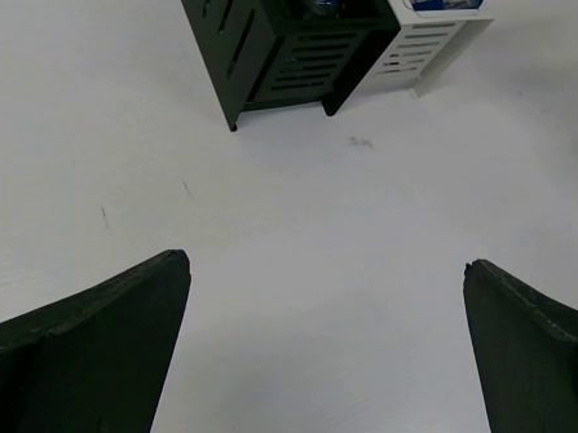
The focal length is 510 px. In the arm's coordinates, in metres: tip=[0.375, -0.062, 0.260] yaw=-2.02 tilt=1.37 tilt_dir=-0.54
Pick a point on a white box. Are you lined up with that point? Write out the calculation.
White box: pixel (427, 38)
Where the gripper would land if lowered straight down: (187, 381)
Error right in the image ≈ 0.145 m
Error up in the image ≈ 0.283 m
Image right, in the arm's axes = (cos(yaw), sin(yaw)) = (cos(-2.02), sin(-2.02)) = (-0.434, -0.901)
Image up, in the arm's axes = (-sin(yaw), cos(yaw)) = (0.901, -0.434)
Move = error right × image right + error up × image up = 0.145 × (-0.434, -0.901) + 0.283 × (0.901, -0.434) = (0.192, -0.253) m
New position = tip + move = (0.375, -0.062) + (0.192, -0.253) = (0.567, -0.315) m
Distance to move = √(0.192² + (-0.253)²) = 0.318 m
Lined up (within 0.02 m)? 0.318 ≥ 0.02, so no
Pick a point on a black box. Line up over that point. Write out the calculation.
Black box: pixel (225, 5)
Where the gripper would land if lowered straight down: (187, 381)
Error right in the image ≈ -0.025 m, ignoring height (the point only appears right of the landing spot because of the viewpoint)
Error up in the image ≈ 0.262 m
Image right, in the arm's axes = (cos(yaw), sin(yaw)) = (cos(-2.02), sin(-2.02)) = (-0.434, -0.901)
Image up, in the arm's axes = (-sin(yaw), cos(yaw)) = (0.901, -0.434)
Move = error right × image right + error up × image up = -0.025 × (-0.434, -0.901) + 0.262 × (0.901, -0.434) = (0.247, -0.091) m
New position = tip + move = (0.375, -0.062) + (0.247, -0.091) = (0.622, -0.153) m
Distance to move = √(0.247² + (-0.091)²) = 0.263 m
Lined up to begin with (within 0.02 m)? 0.263 ≥ 0.02, so no
